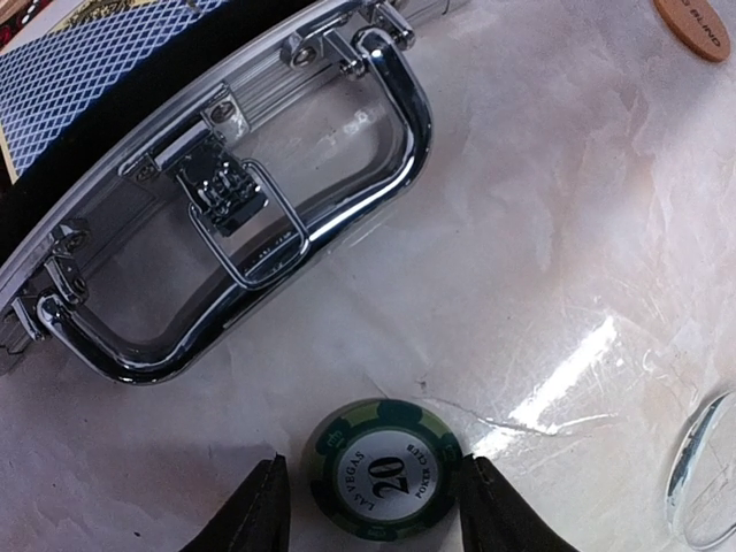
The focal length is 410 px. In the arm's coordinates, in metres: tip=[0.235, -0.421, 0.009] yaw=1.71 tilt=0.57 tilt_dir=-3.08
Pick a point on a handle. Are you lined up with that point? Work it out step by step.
Handle: pixel (213, 311)
Going straight down, the gripper lands at: (374, 475)
Offset right in the picture: about -0.036 m
Offset up in the picture: about 0.042 m
Picture right, in the arm's axes = (cos(yaw), sin(yaw)) = (cos(1.71), sin(1.71)) = (-0.139, 0.990)
Picture up, in the arm's axes = (-sin(yaw), cos(yaw)) = (-0.990, -0.139)
Move = offset right * picture right + offset up * picture up = -0.036 * (-0.139, 0.990) + 0.042 * (-0.990, -0.139) = (-0.037, -0.041) m
Target = tip + move = (0.235, -0.421) + (-0.037, -0.041) = (0.198, -0.462) m
Distance to move = sqrt((-0.037)^2 + (-0.041)^2) = 0.055 m
Lined up (within 0.02 m)? 0.055 >= 0.02, so no
